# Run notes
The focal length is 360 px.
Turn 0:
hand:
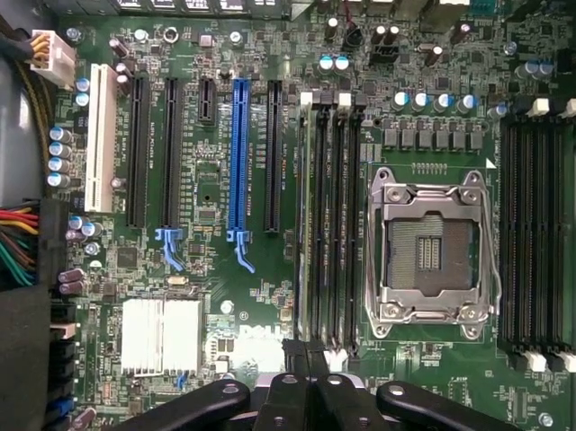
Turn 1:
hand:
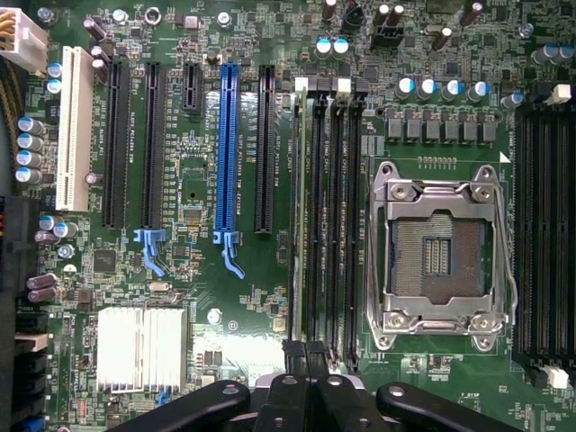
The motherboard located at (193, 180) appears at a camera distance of 196 mm.
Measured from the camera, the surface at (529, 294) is 195 mm away.
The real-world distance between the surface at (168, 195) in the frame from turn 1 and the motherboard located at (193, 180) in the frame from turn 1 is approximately 16 mm.
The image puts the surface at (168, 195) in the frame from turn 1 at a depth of 196 mm.
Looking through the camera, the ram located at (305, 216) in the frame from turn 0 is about 213 mm away.
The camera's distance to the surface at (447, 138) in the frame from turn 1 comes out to 193 mm.
